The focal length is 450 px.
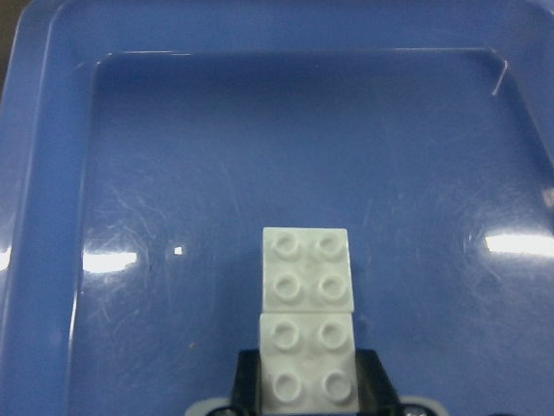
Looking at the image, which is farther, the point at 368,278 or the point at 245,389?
the point at 368,278

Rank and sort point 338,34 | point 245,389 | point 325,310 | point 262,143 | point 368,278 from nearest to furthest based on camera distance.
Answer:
point 245,389, point 325,310, point 368,278, point 262,143, point 338,34

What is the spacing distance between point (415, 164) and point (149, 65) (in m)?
0.14

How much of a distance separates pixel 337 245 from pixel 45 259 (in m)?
0.11

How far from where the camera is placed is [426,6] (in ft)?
0.75

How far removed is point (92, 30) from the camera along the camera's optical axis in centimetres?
21.3

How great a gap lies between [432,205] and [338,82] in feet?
0.26

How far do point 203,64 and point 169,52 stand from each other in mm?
18

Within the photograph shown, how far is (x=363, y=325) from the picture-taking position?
0.568 feet

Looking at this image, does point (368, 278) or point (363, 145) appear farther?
point (363, 145)

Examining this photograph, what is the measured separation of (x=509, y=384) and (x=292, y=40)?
18.4cm

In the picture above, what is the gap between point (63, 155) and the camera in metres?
0.19

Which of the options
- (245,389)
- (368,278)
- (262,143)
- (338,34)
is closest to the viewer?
(245,389)

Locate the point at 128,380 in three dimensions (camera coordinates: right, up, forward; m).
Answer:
(-0.052, -0.061, 0.157)

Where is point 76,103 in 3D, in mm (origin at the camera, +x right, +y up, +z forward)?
(-91, 47, 204)

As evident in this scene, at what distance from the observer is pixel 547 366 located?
0.563 feet

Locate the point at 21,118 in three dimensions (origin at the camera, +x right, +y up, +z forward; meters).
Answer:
(-0.097, 0.034, 0.171)

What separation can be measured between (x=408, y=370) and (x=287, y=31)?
168 mm

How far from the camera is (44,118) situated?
0.584ft

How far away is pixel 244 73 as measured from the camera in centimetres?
22.7

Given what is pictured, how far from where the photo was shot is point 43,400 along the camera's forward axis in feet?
0.48

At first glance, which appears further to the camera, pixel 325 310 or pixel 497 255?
pixel 497 255

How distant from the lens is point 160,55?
0.747ft
